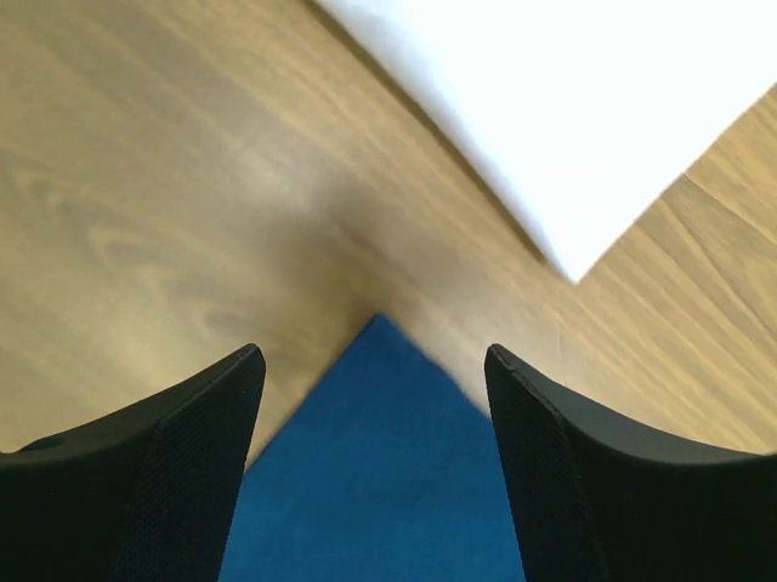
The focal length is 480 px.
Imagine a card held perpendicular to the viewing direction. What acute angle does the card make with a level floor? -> 10 deg
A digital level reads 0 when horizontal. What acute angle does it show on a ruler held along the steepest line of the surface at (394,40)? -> 40 deg
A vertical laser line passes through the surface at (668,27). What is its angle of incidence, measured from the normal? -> 1 deg
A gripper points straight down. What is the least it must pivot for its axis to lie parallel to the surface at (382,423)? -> 89 deg
